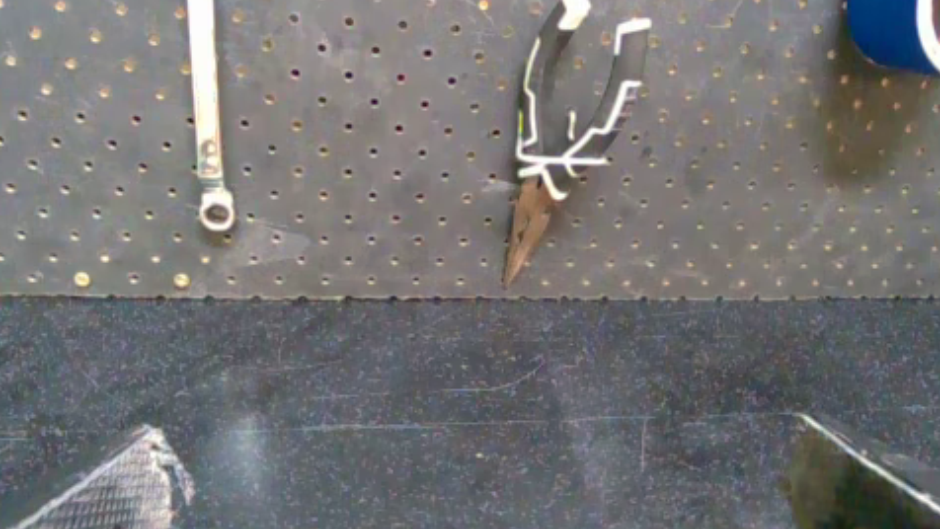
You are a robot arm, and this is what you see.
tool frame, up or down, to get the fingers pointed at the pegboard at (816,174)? down
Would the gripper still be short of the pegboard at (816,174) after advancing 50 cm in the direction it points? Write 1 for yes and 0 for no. 0
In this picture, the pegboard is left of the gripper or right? right
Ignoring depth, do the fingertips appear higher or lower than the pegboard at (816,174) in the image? lower
